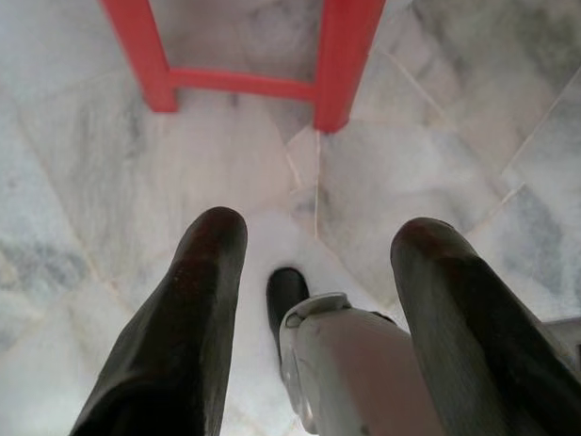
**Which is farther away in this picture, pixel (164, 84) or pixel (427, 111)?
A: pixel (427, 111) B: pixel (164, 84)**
A

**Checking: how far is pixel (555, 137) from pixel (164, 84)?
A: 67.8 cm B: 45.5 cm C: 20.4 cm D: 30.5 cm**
A

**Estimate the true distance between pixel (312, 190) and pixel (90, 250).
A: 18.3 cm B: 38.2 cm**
B

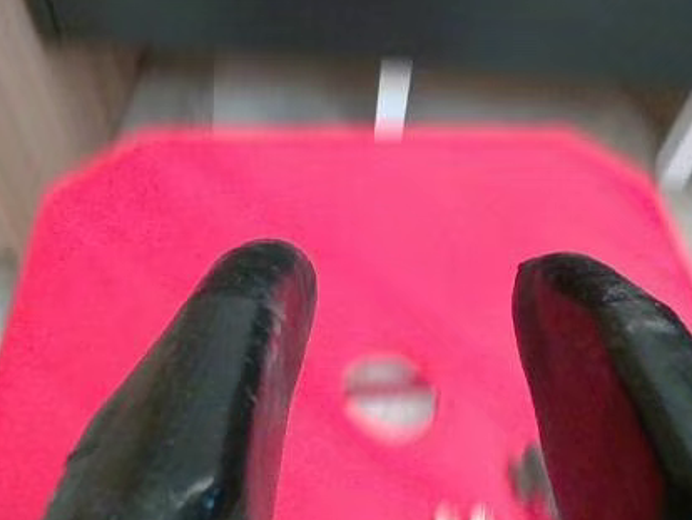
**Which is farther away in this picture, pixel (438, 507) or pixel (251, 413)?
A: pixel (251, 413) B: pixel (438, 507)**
B

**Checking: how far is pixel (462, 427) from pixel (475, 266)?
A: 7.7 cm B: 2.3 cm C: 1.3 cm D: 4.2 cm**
A

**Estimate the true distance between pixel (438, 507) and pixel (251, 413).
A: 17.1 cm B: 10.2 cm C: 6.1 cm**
A

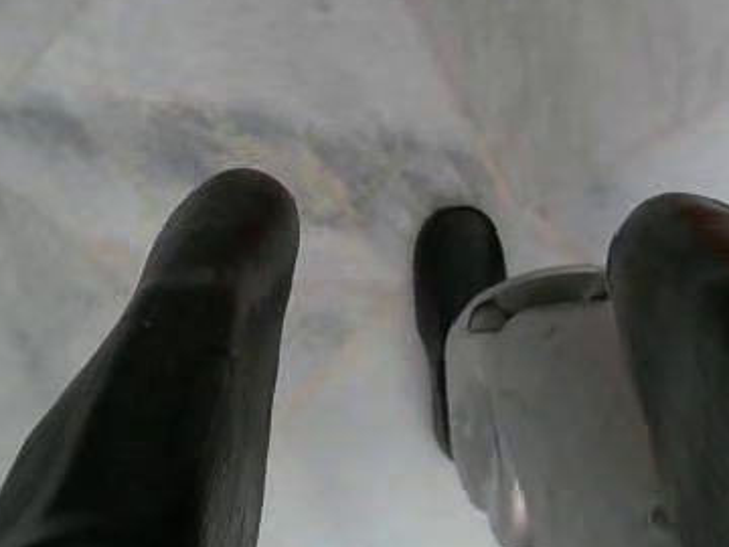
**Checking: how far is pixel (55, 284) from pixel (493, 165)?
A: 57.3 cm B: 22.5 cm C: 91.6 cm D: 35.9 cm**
D

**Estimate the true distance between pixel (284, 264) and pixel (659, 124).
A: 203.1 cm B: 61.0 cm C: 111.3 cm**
B

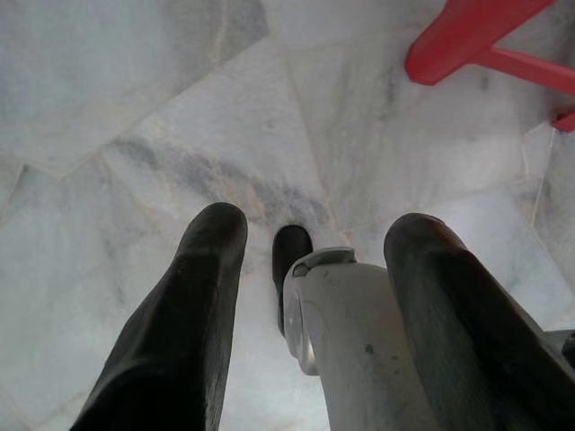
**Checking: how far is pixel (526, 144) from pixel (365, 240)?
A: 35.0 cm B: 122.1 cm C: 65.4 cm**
A

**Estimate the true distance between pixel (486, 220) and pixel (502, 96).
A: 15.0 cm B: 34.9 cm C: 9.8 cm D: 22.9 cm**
D

